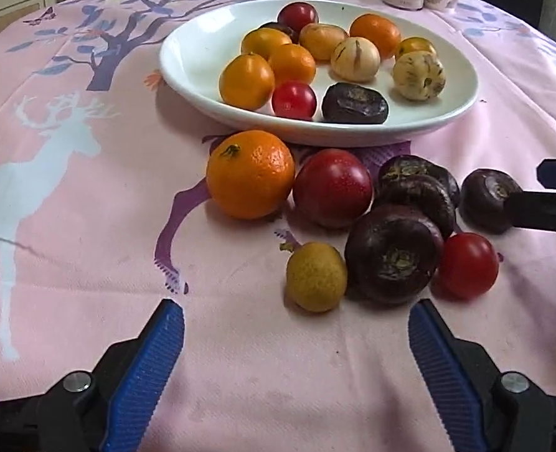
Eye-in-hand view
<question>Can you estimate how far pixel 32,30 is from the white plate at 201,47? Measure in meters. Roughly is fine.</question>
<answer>0.36</answer>
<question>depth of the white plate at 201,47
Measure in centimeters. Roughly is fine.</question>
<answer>31</answer>
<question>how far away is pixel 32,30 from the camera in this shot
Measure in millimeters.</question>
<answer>437</answer>
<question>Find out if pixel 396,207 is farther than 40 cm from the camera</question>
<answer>No.</answer>
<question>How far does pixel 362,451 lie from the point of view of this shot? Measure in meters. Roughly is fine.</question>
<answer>0.12</answer>
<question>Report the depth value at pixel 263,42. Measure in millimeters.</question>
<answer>269</answer>
